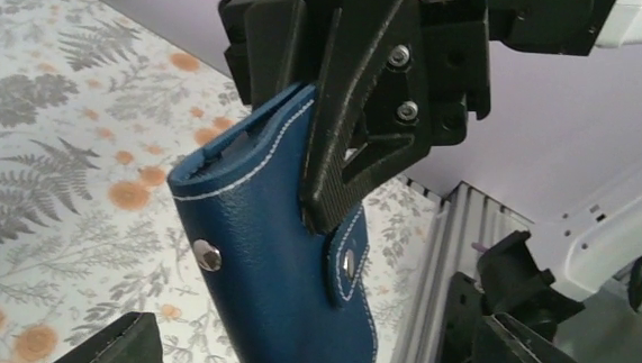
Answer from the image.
nearest pick (the surface at <99, 157>, the surface at <396, 32>): surface at <396, 32>
the surface at <613, 335> z-depth (centimetres): 66.9
the surface at <629, 273> distance from lens (centimetres): 76.0
distance from the surface at <396, 32> to the surface at <432, 220> (centimetres): 57.1
